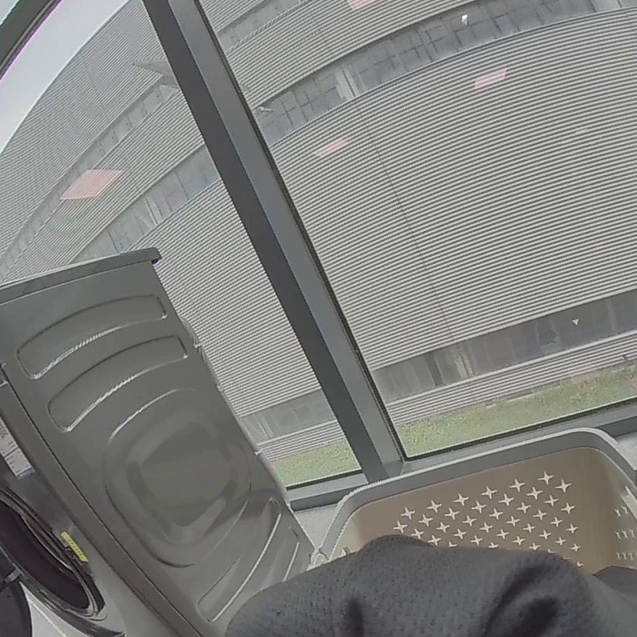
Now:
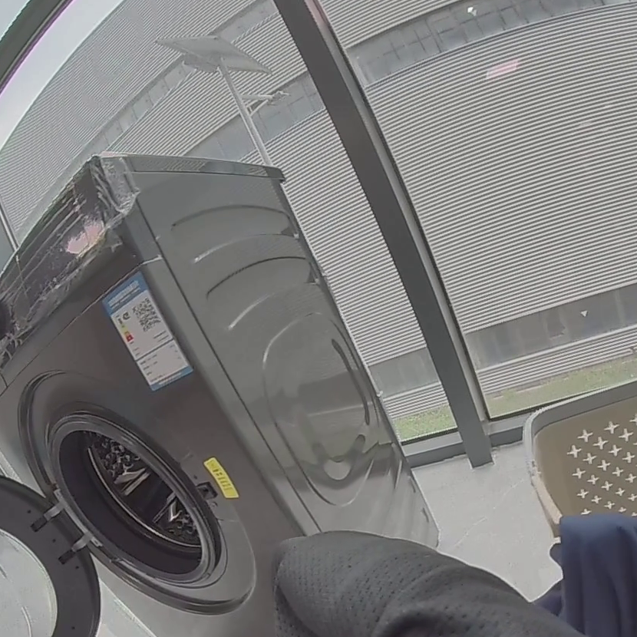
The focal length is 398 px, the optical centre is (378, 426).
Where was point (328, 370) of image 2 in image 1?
[182, 443]
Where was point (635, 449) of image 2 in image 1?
[465, 526]
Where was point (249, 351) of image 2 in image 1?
[90, 444]
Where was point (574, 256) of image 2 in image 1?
[478, 299]
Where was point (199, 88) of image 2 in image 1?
[120, 147]
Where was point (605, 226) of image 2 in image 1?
[510, 267]
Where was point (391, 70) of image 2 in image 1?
[288, 121]
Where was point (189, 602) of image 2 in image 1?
[95, 631]
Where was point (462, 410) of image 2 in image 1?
[364, 452]
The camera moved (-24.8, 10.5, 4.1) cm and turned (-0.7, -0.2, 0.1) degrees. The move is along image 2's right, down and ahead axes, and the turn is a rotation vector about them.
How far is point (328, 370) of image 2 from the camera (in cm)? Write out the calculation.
Match in image 1: (182, 443)
Lens distortion: too large to triangulate
Depth ≈ 60.4 cm
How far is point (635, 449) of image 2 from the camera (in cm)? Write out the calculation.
Match in image 1: (465, 526)
Lens distortion: too large to triangulate
Depth ≈ 52.5 cm
